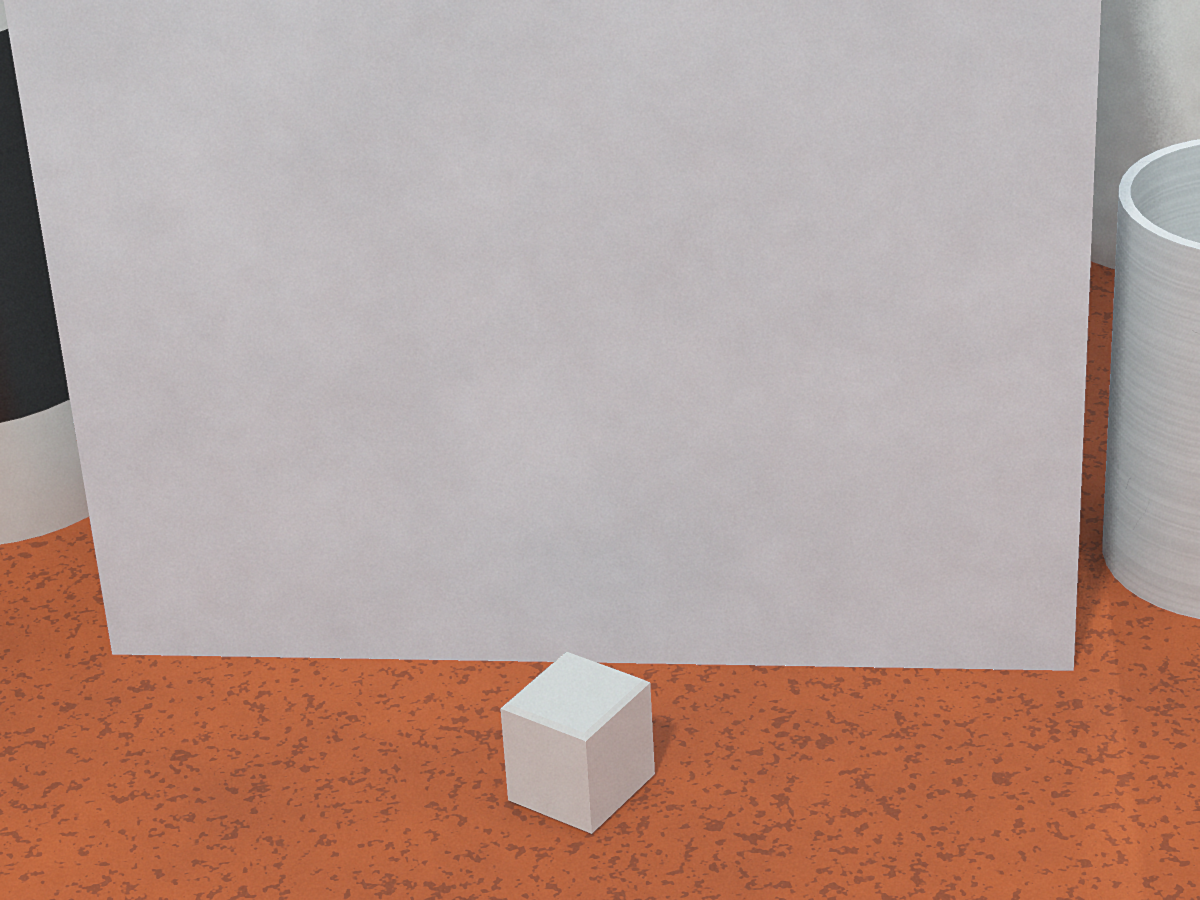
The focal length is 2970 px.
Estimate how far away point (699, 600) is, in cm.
78.4
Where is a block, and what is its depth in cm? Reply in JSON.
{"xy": [578, 741], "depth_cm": 72.1}
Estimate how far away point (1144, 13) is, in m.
0.921
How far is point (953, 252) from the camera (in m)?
0.723
